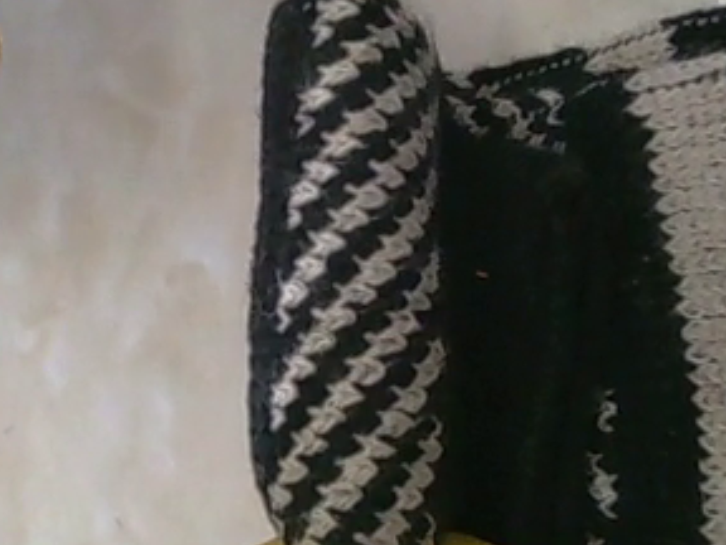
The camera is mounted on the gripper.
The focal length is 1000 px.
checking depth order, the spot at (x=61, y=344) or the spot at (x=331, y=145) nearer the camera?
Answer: The closer one is the spot at (x=331, y=145).
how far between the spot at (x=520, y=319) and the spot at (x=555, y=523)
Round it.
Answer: 2 cm
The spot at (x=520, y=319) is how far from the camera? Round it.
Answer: Maybe 10 cm.
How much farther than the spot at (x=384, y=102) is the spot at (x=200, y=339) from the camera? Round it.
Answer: About 5 cm further away.
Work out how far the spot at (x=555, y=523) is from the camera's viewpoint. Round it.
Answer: Maybe 10 cm.
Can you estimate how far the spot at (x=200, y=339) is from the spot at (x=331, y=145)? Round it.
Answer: roughly 6 cm
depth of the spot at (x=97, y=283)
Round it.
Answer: Somewhere near 15 cm.
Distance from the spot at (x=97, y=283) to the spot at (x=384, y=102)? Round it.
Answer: My estimate is 8 cm.
